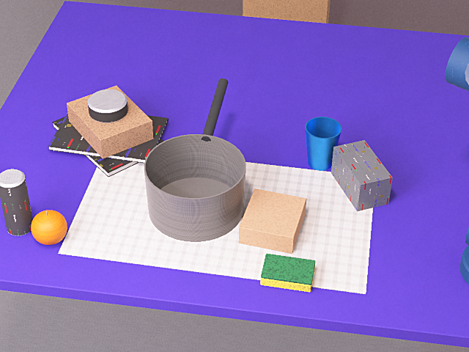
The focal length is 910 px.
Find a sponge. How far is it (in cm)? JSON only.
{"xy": [288, 272], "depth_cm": 168.9}
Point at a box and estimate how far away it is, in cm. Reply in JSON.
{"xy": [272, 221], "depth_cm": 176.8}
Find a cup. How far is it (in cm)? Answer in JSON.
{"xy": [322, 141], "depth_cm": 189.1}
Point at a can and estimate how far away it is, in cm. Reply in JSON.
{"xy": [15, 202], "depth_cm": 173.3}
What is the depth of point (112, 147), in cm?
194.2
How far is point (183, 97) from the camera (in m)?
2.159
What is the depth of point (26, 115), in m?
2.098
